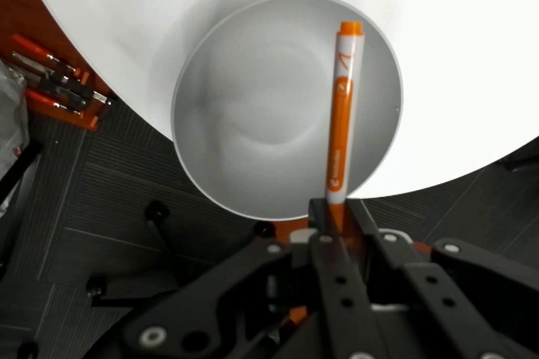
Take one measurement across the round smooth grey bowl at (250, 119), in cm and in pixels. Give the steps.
Actual span ≈ 17.2 cm
Edges: (172, 110), (400, 110)
Span in pixels = 400 - 172 = 228 px
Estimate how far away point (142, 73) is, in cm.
29.7
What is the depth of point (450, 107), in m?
0.373
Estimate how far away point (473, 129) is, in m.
0.392
